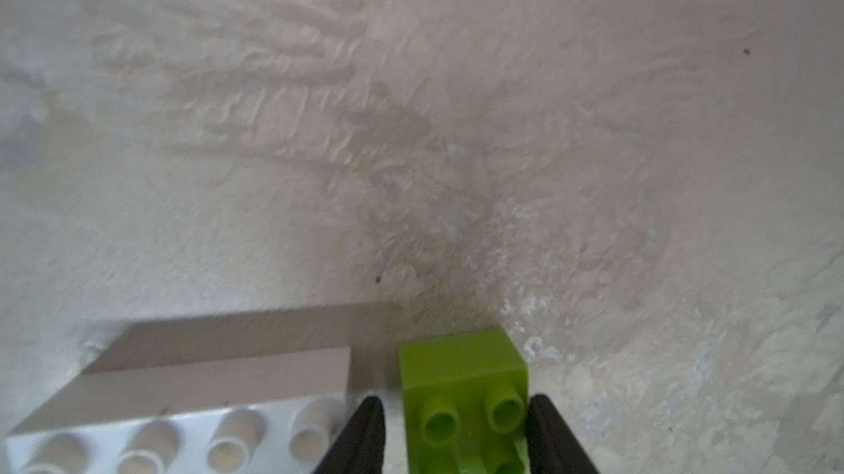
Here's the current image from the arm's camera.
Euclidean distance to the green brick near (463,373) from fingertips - 1.6 centimeters
